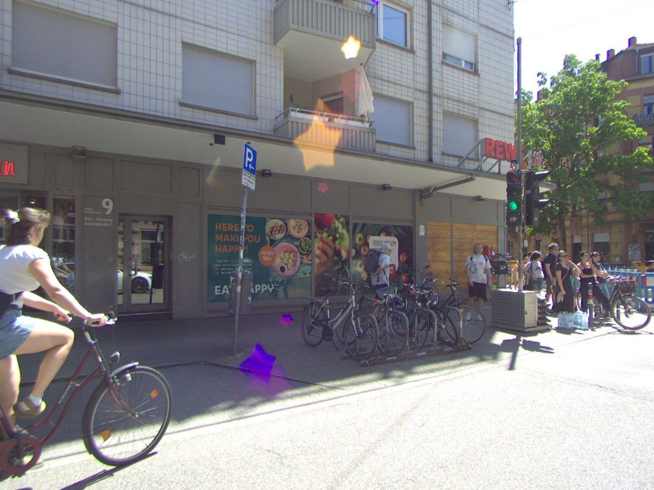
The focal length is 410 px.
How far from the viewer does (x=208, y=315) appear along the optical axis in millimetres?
9109

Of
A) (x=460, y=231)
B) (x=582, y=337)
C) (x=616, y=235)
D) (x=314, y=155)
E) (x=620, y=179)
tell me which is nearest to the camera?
(x=582, y=337)

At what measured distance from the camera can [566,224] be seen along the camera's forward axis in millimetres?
41356

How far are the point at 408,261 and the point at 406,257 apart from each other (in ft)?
0.49

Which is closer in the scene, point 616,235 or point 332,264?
point 332,264

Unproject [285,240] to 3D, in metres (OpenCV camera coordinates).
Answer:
(-1.07, -0.11, 10.31)

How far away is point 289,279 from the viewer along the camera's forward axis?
33.8 ft

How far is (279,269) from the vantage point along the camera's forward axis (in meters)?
10.1

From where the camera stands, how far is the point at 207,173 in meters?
9.19

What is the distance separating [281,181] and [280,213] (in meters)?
0.77

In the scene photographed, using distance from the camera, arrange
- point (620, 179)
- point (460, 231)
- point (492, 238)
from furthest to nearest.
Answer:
point (620, 179)
point (492, 238)
point (460, 231)

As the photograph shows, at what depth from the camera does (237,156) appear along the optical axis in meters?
9.00

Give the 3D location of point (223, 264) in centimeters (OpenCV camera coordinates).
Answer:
(-243, 43, 938)

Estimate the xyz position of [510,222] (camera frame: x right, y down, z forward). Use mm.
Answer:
(3945, -471, 9071)

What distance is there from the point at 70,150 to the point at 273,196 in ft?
14.5

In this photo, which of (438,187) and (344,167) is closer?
(344,167)

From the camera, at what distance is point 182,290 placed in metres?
8.86

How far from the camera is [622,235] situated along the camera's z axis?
117 ft

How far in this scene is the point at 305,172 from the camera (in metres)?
10.5

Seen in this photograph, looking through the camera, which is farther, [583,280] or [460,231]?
[460,231]

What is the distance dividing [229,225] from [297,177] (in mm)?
2217

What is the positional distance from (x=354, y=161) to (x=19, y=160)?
675 centimetres

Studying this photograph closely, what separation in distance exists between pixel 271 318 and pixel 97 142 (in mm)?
5036
